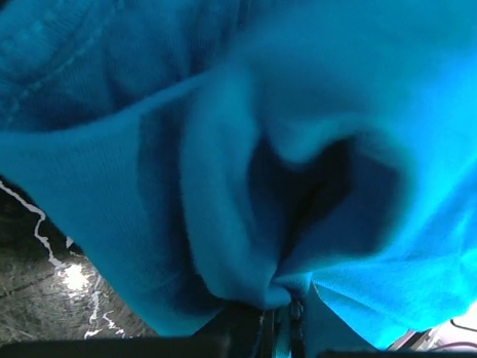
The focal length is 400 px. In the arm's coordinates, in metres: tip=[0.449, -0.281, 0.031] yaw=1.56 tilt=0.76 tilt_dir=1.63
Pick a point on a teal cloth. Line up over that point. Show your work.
Teal cloth: pixel (246, 134)
Spot straight below the gripper: (265, 249)
Error right in the picture ≈ -0.017 m
Error up in the picture ≈ 0.071 m
Picture right, in the arm's axes = (cos(yaw), sin(yaw)) = (cos(1.56), sin(1.56)) = (0.011, 1.000)
Picture up, in the arm's axes = (-sin(yaw), cos(yaw)) = (-1.000, 0.011)
Move = error right · picture right + error up · picture up = -0.017 · (0.011, 1.000) + 0.071 · (-1.000, 0.011) = (-0.071, -0.016) m
New position = tip + move = (0.449, -0.281) + (-0.071, -0.016) = (0.378, -0.297) m
Length of the move = √((-0.071)² + (-0.016)²) = 0.073 m
Already lined up (within 0.02 m)? 0.073 ≥ 0.02, so no
